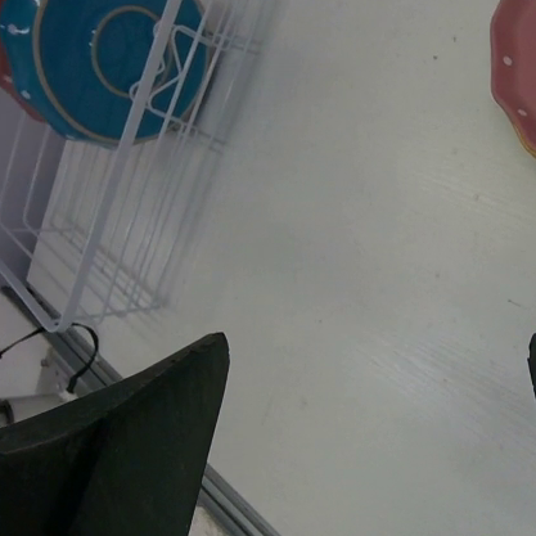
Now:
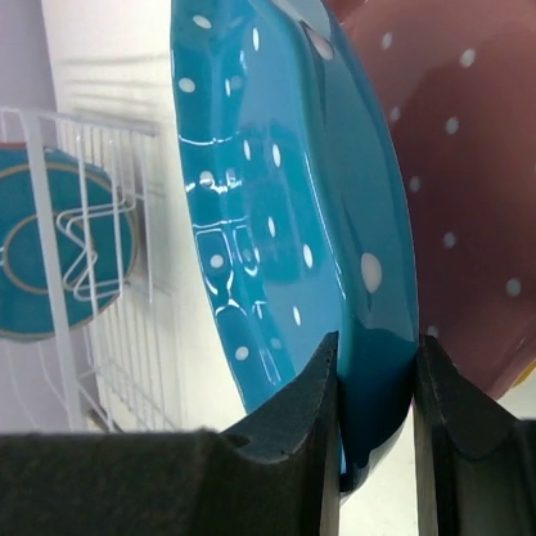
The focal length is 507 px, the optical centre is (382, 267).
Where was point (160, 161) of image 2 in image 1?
[267, 20]
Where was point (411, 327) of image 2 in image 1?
moved
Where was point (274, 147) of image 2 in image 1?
out of view
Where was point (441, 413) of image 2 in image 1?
on the gripper
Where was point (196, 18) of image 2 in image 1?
out of view
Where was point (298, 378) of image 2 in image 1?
on the gripper
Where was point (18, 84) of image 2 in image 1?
out of view
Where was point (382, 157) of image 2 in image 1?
out of view
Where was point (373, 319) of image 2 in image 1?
out of view
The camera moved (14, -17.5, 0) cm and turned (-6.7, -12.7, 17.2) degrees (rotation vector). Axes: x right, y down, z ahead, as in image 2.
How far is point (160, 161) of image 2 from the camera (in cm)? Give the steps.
Same point in image 1: (267, 20)
Lens distortion: small
Without the rotation = (267, 20) rotated by (6.7, 12.7, -17.2) degrees = (299, -15)
Parallax in y = -15 − 161 = -176 px
Pixels from centre = -15 − 267 = -282 px
Depth = (focal length × move down − pixels from centre × move ahead) / parallax = (507 × (-17.5) − (-282) × 0) / (-176) = (-8872.5 − 0) / (-176) = -8872.5 / (-176) = 50.4 cm
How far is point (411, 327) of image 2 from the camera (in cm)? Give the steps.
Same point in image 1: it moved, so can't triangulate
Depth ≈ 12.2 cm
